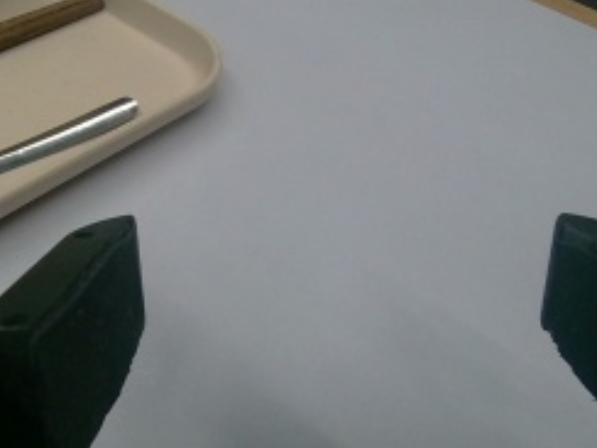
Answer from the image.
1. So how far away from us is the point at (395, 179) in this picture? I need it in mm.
197mm.
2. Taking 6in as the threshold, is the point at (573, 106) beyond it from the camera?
Yes.
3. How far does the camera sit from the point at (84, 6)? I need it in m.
0.224m.
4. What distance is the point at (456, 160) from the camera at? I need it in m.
0.213m.
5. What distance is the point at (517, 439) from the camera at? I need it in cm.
13.8cm.
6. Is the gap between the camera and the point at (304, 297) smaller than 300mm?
Yes.
